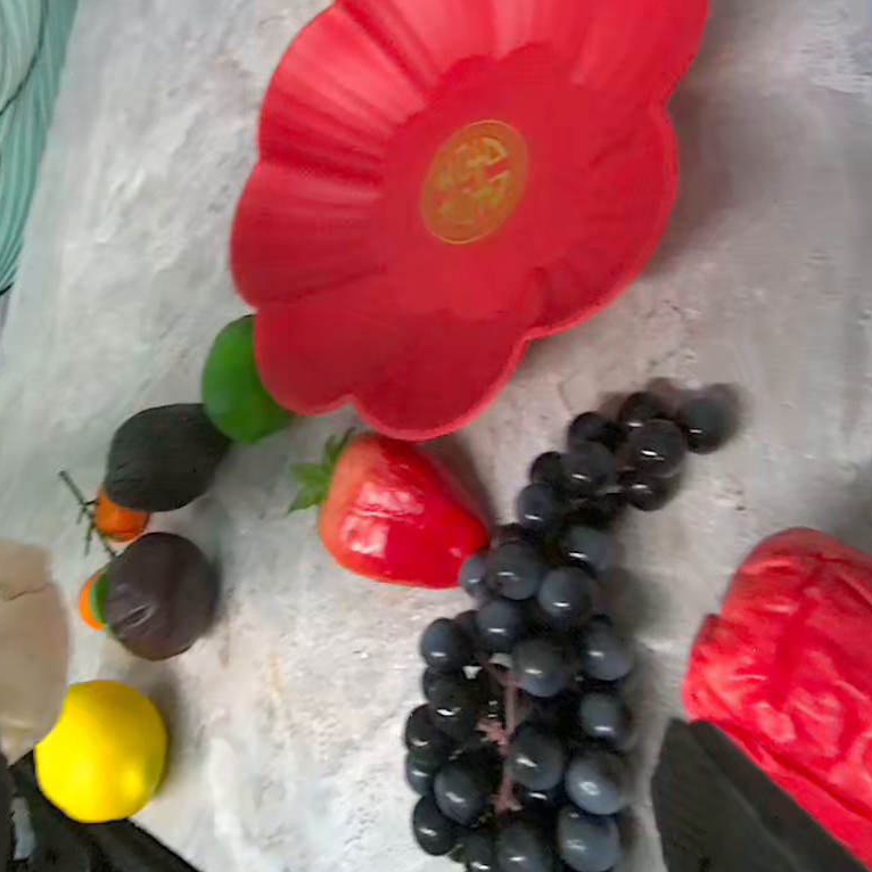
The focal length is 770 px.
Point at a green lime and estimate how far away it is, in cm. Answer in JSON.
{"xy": [247, 413], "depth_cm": 40.4}
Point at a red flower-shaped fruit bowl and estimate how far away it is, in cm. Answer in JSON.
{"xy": [460, 190], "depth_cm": 37.9}
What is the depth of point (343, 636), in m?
0.366
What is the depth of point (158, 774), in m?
0.417
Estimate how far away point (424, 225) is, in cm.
39.1
